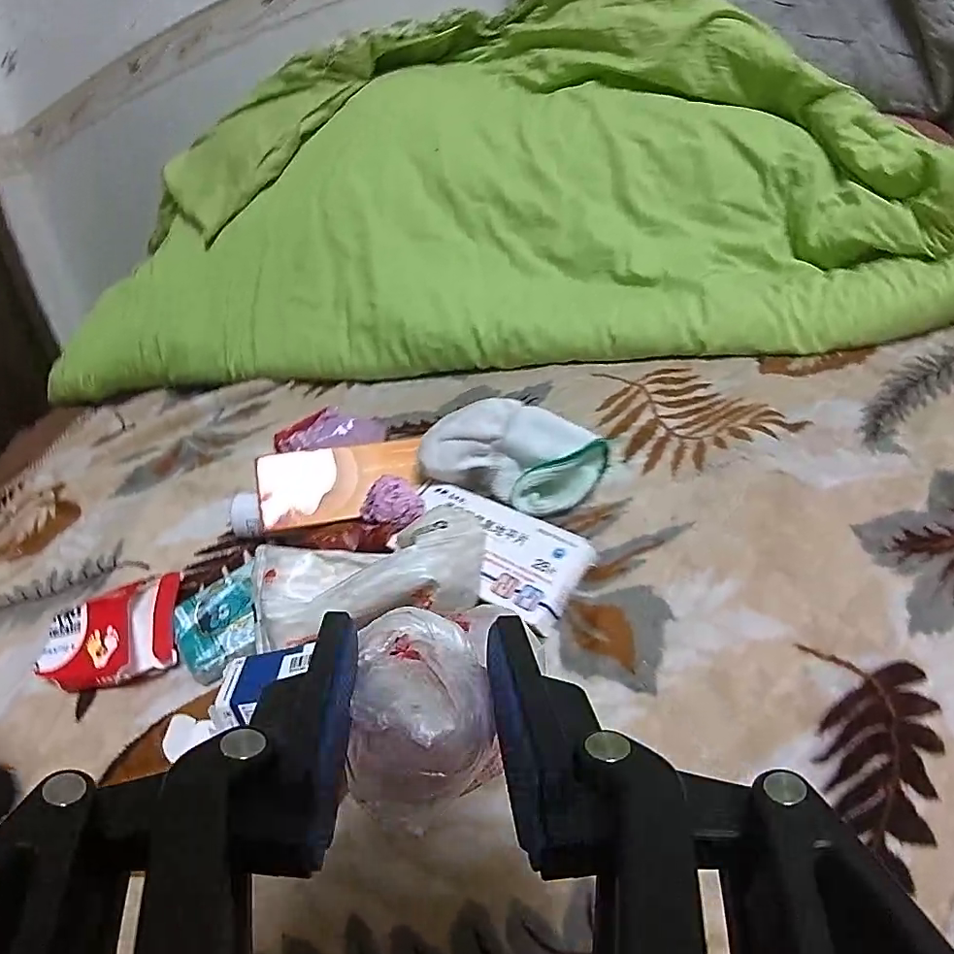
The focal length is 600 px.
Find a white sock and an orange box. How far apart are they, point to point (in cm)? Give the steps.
White sock: pixel (507, 452), depth ≈ 32.9 cm
Orange box: pixel (332, 486), depth ≈ 34.7 cm
Gap in the image plane ≈ 10.1 cm
Depth gap = 34.7 - 32.9 = 1.8 cm
Total distance = sqrt(gap in the image plane^2 + depth gap^2) = sqrt(10.1^2 + 1.8^2) = 10.3 cm
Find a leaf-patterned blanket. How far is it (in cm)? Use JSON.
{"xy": [866, 680], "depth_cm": 18.2}
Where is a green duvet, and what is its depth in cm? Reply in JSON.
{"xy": [526, 214], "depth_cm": 54.2}
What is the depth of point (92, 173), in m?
0.955
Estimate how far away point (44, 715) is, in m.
0.274
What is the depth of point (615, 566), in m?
0.289
